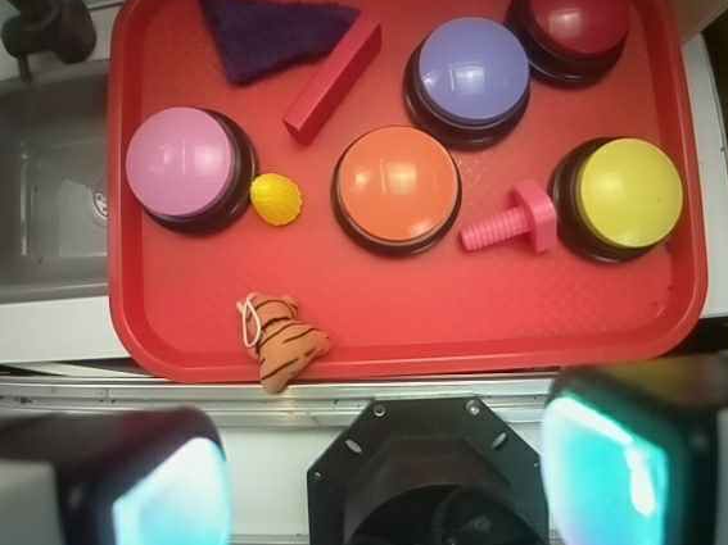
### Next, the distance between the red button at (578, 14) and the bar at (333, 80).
6.5 in

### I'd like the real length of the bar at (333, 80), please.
3.6 in

